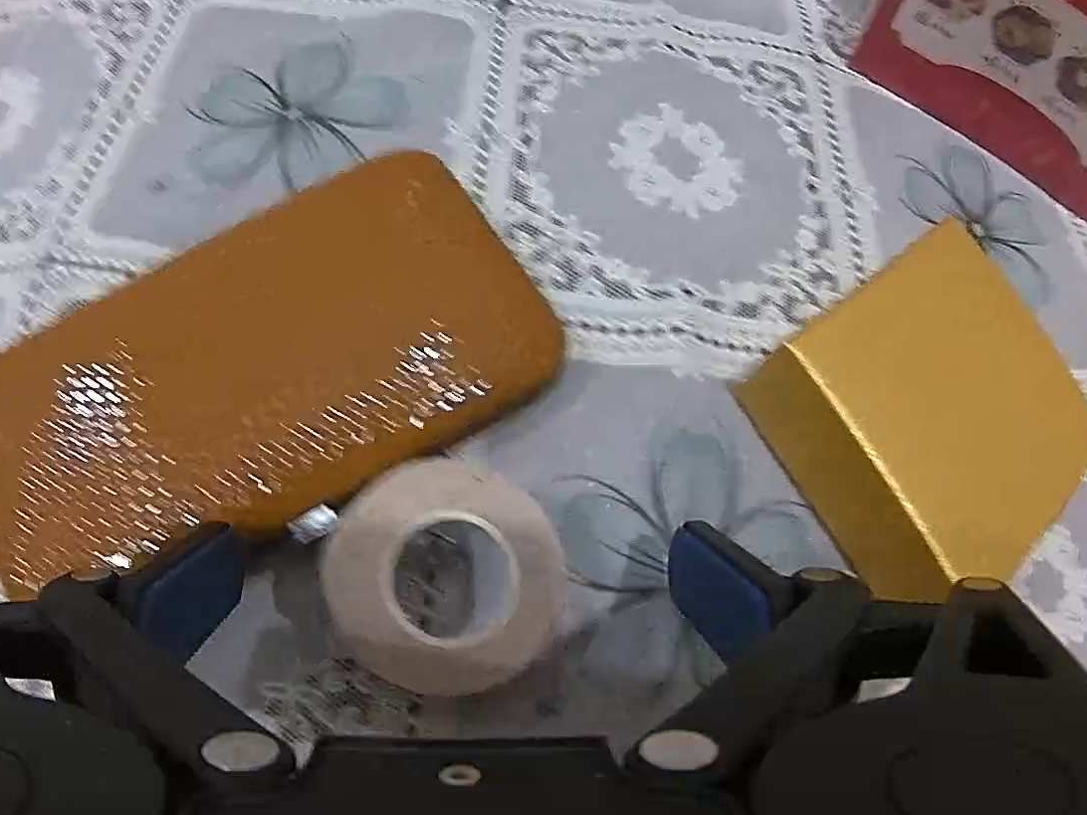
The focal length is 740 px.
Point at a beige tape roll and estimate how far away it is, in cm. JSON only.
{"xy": [525, 579], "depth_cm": 14.5}
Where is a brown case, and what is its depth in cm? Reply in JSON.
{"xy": [353, 327], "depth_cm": 17.4}
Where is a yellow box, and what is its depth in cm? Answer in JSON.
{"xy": [923, 413], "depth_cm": 15.4}
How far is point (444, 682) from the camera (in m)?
0.14
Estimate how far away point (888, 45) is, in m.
0.23
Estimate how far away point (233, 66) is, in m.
0.24
